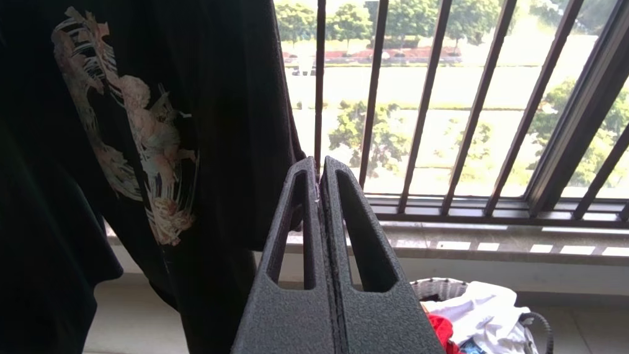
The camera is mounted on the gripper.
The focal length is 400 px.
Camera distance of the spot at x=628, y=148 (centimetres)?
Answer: Approximately 106.0 centimetres.
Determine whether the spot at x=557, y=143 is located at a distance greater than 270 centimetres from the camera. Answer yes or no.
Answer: No.
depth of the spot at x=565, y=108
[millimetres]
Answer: The spot at x=565, y=108 sits about 1044 millimetres away.
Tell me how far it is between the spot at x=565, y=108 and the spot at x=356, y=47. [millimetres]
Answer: Just about 556 millimetres.
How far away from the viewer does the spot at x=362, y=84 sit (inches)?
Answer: That's 38.2 inches.
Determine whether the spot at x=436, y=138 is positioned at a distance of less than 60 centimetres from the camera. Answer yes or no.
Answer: No.
